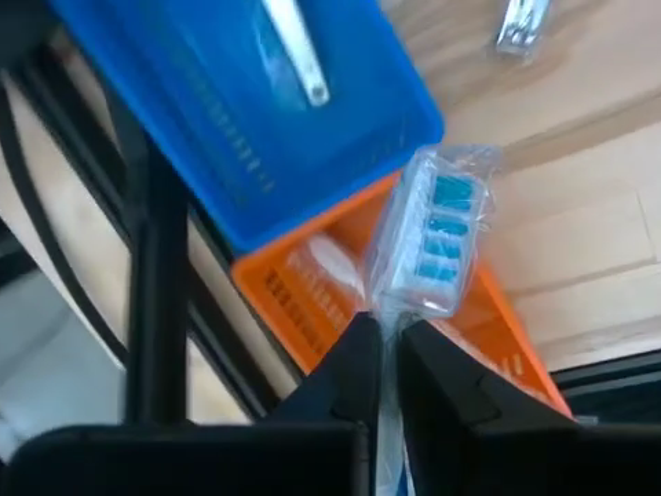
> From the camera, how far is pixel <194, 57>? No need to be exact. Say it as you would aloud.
Twenty-four centimetres
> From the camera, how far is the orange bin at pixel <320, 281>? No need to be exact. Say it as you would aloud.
Twenty-seven centimetres
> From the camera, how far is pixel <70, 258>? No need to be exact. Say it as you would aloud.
Thirty-three centimetres
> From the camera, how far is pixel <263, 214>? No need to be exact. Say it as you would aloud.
Twenty-four centimetres
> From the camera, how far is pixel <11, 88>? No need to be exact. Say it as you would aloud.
Twenty-eight centimetres
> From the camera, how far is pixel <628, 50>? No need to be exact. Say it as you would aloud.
Nineteen centimetres
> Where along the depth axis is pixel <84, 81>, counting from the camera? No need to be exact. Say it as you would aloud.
Twenty-six centimetres
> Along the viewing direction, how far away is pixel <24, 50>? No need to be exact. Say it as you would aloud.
Twenty-four centimetres
